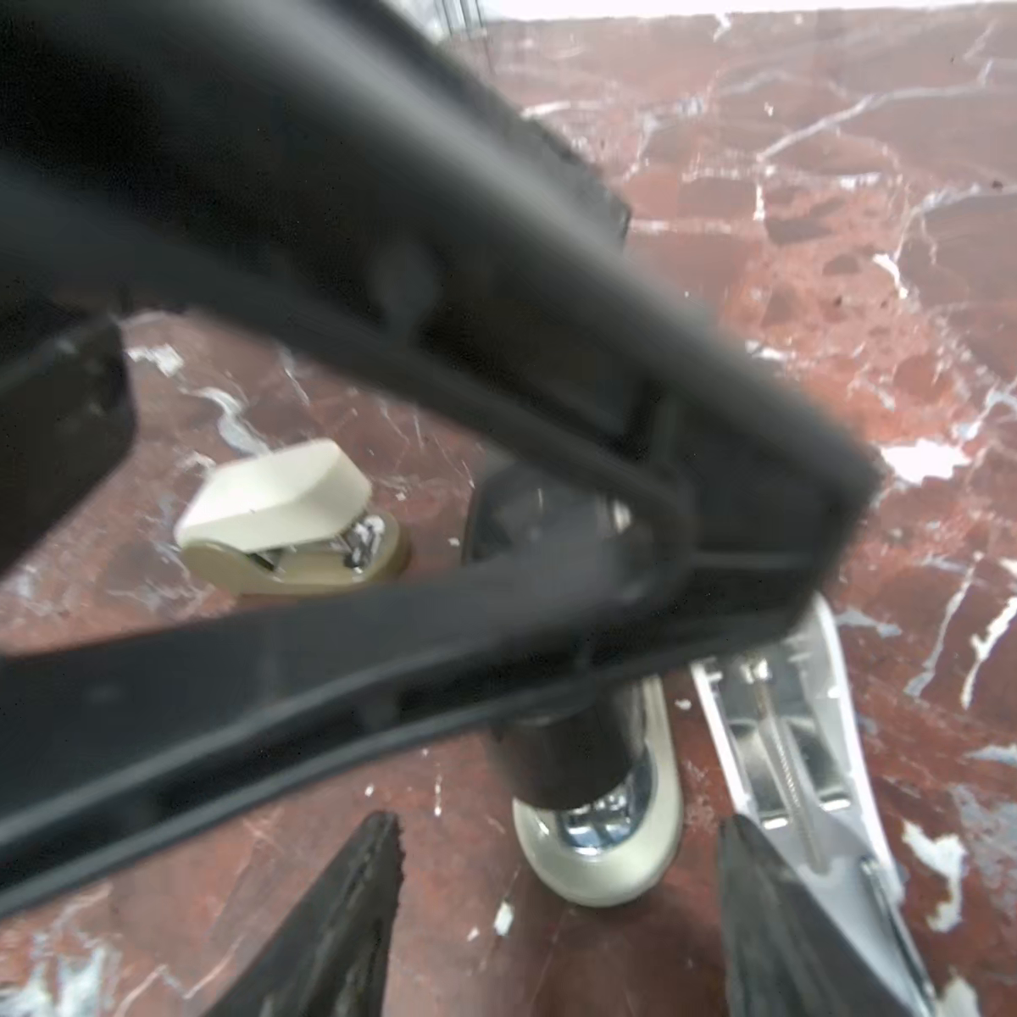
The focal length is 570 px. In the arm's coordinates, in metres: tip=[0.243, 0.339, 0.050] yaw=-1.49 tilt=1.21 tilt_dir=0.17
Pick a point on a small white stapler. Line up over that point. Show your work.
Small white stapler: at (277, 527)
Going straight down, the gripper lands at: (541, 840)
Error right in the image ≈ -0.076 m
Error up in the image ≈ 0.078 m
Image right, in the arm's axes = (cos(yaw), sin(yaw)) = (cos(-1.49), sin(-1.49)) = (0.081, -0.997)
Image up, in the arm's axes = (-sin(yaw), cos(yaw)) = (0.997, 0.081)
Move = error right × image right + error up × image up = -0.076 × (0.081, -0.997) + 0.078 × (0.997, 0.081) = (0.072, 0.082) m
Goal = tip + move = (0.243, 0.339) + (0.072, 0.082) = (0.315, 0.421) m
Distance to move = √(0.072² + 0.082²) = 0.109 m
Lined up before moving (within 0.02 m)? 0.109 ≥ 0.02, so no
